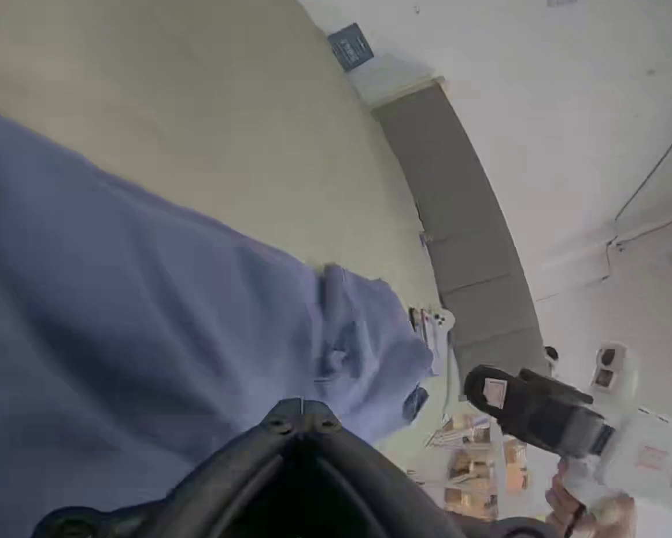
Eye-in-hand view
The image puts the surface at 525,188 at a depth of 229 centimetres.
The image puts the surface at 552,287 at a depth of 438 centimetres.
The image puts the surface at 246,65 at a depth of 27 centimetres.
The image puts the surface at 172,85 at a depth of 16 centimetres.
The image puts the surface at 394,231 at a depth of 70 centimetres.
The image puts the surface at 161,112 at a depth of 15 centimetres.
